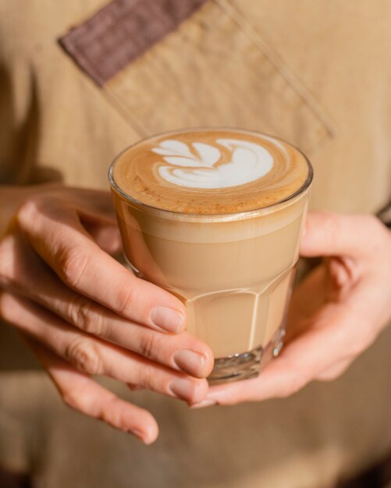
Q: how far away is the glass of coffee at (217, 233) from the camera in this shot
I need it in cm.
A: About 31.1 centimeters.
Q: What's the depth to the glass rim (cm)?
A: About 30.6 centimeters.
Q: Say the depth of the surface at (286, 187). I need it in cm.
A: About 32.4 centimeters.
